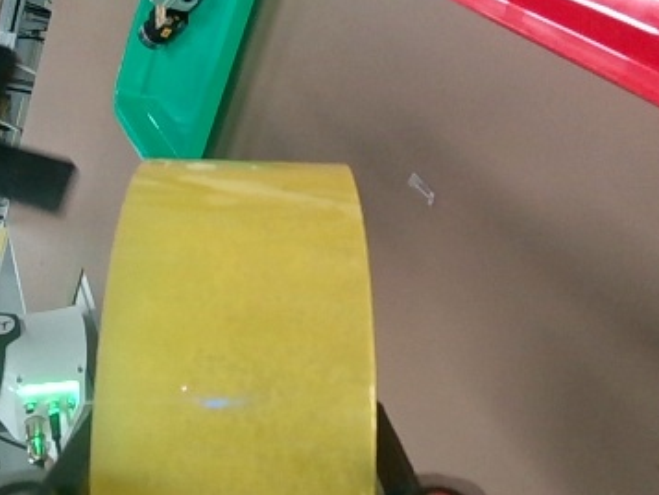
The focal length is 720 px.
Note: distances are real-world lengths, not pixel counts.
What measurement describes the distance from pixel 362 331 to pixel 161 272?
4.6cm

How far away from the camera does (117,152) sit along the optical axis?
3.118 ft

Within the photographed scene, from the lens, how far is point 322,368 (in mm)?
151

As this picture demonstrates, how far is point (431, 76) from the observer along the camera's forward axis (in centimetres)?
46.4

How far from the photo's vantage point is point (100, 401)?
147mm

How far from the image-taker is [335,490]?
0.146 metres

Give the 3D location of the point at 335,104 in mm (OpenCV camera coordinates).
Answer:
(4, -112, 550)

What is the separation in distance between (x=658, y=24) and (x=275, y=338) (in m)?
0.277

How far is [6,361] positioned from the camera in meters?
0.909

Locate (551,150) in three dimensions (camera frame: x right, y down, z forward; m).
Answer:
(0.118, -0.052, 0.386)

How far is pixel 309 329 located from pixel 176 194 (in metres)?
0.048

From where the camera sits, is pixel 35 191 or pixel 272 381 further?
pixel 35 191

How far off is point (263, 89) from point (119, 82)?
1.054 feet

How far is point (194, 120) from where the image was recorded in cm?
71.1

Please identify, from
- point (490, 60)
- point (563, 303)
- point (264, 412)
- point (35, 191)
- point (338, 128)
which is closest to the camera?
point (264, 412)

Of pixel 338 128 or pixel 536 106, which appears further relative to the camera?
pixel 338 128

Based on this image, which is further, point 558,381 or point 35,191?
point 558,381

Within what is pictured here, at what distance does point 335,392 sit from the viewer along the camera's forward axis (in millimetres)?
150

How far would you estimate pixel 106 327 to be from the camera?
151mm

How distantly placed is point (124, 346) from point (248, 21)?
0.579 meters

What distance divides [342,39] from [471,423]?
11.71 inches

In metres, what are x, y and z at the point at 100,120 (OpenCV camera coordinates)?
(-0.337, -0.186, 1.023)

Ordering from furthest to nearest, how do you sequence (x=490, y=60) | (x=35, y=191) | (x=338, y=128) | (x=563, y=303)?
(x=338, y=128) > (x=490, y=60) > (x=563, y=303) > (x=35, y=191)
